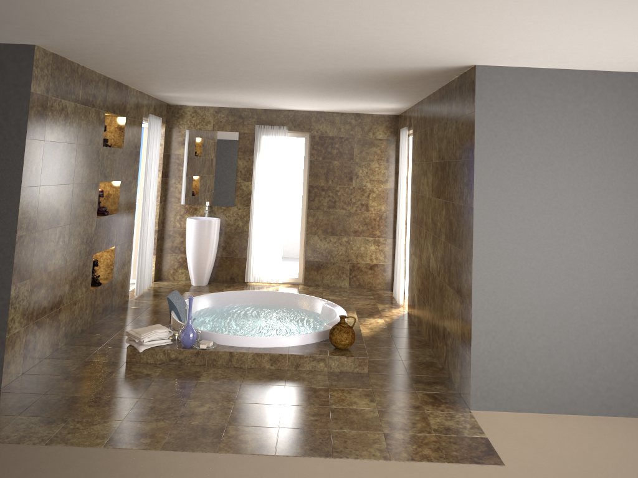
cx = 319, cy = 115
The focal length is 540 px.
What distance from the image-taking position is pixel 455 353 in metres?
4.27

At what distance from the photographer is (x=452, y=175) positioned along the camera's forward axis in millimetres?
4644

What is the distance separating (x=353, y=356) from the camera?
4.48 m

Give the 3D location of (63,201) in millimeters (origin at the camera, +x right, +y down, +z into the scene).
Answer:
(-2204, 743, 4641)

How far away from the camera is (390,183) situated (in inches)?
307

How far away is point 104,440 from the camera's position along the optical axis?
10.5ft

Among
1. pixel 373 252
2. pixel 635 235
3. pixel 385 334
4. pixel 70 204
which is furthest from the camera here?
pixel 373 252

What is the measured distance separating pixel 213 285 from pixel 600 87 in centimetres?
552

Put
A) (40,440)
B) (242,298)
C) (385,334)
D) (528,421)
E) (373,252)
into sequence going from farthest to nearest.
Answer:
(373,252), (242,298), (385,334), (528,421), (40,440)

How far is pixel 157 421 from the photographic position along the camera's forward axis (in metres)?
3.45

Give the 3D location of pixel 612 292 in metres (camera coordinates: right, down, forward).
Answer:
(2.14, 1.29, 3.92)

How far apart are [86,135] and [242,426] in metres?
2.95

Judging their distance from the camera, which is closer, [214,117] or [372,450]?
[372,450]

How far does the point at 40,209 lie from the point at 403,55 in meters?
3.07

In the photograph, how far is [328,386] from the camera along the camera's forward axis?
4.14 m

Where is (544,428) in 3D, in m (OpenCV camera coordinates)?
(1.51, 2.10, 3.61)

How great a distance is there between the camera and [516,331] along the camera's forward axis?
3888 mm

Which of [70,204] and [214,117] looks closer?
[70,204]

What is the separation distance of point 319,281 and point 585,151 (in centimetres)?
462

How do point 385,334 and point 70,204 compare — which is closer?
point 70,204

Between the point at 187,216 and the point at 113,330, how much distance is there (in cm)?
256

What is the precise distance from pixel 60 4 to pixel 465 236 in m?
3.21

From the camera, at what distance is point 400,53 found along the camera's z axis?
150 inches
